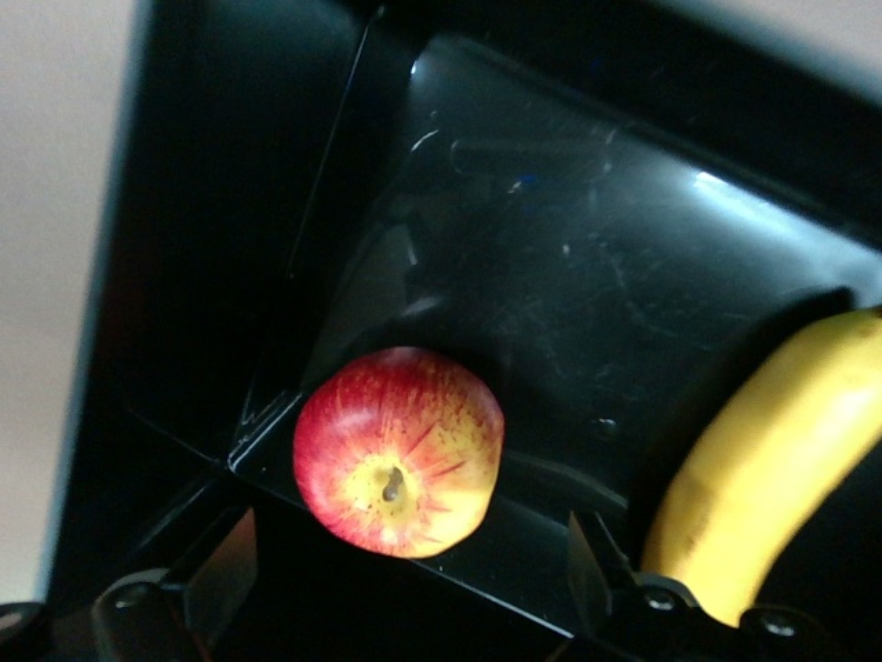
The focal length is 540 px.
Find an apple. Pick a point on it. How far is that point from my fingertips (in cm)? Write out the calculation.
Where the fingertips would meet: pixel (411, 539), depth ≈ 16.4 cm
Apple: pixel (400, 435), depth ≈ 16.7 cm
Forward = object depth - fingertip depth = 16.7 - 16.4 = 0.3 cm
Right of the fingertips ≈ -0.4 cm
Down from the fingertips ≈ -3.2 cm
Total distance = √(forward² + right² + down²) = √(0.3² + (-0.4)² + (-3.2)²) = 3.2 cm
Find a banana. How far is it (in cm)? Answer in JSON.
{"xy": [801, 424], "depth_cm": 17.2}
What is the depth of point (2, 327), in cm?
26.6
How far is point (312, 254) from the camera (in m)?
0.222
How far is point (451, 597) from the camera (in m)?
0.257
